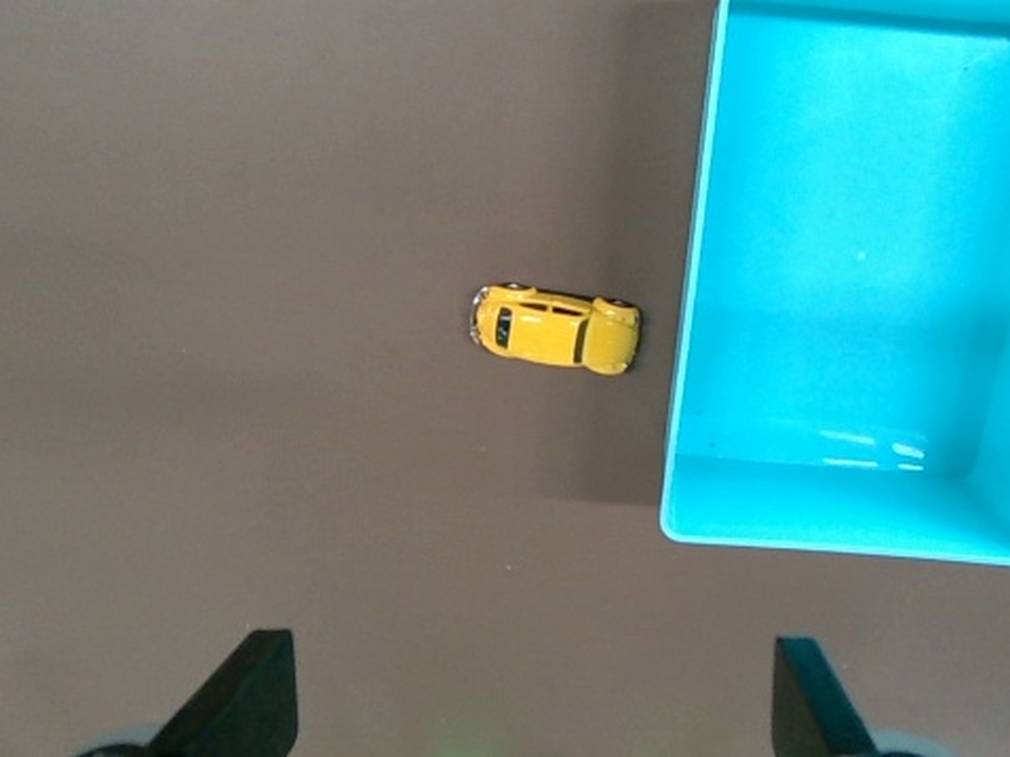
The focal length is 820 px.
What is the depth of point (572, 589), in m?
0.61
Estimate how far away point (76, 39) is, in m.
0.49
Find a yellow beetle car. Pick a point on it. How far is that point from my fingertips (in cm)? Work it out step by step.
Where the fingertips would meet: at (541, 654), depth ~ 16.4 cm
Yellow beetle car: at (551, 327), depth ~ 51.6 cm
Forward = object depth - fingertip depth = 51.6 - 16.4 = 35.2 cm
Right of the fingertips ~ -1.7 cm
Down from the fingertips ~ -7.8 cm
Distance = sqrt(forward**2 + right**2 + down**2) = sqrt(35.2**2 + (-1.7)**2 + (-7.8)**2) = 36.1 cm
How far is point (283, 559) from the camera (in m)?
0.61
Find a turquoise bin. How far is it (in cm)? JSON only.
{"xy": [939, 152], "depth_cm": 51.1}
